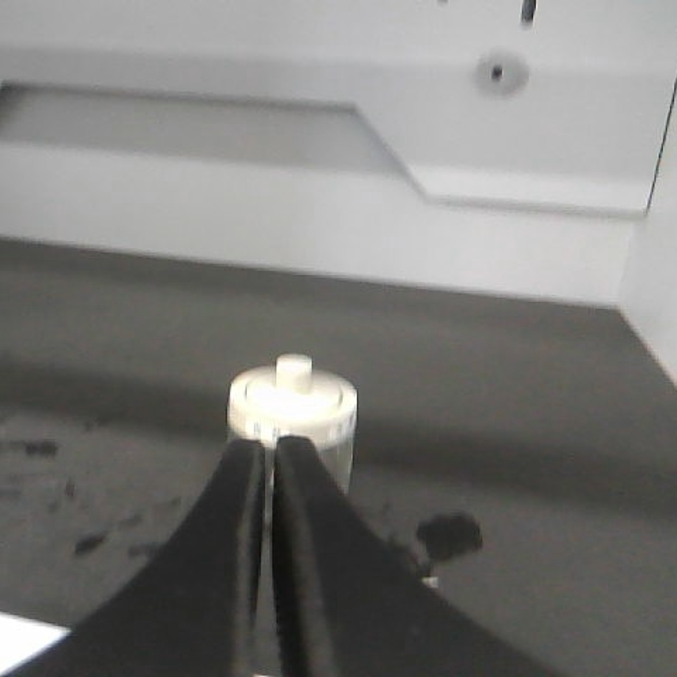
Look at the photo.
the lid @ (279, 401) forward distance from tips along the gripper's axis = 27.4cm
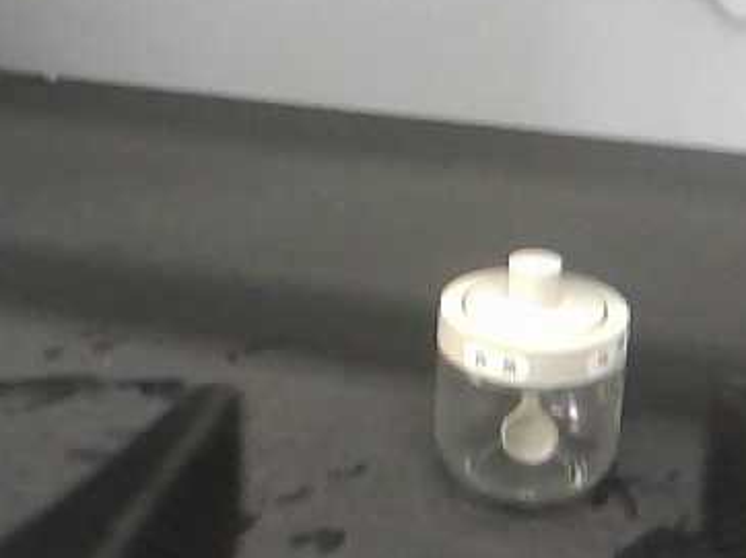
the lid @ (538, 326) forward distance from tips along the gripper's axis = 26.3cm
